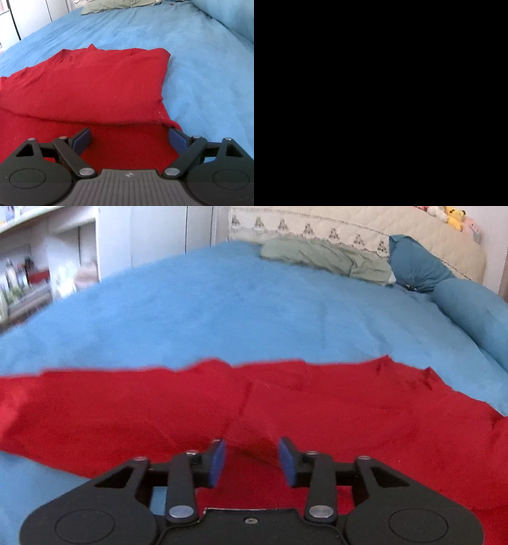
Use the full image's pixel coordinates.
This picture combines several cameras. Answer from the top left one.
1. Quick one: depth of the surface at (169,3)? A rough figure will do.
approx. 81 cm
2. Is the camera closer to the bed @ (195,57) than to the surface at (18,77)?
yes
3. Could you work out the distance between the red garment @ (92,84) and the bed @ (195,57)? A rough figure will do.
approx. 19 cm
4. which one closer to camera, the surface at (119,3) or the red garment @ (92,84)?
the red garment @ (92,84)
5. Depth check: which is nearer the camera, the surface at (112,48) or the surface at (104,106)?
the surface at (104,106)
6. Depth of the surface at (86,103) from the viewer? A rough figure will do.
approx. 19 cm
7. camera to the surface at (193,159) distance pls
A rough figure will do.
approx. 7 cm
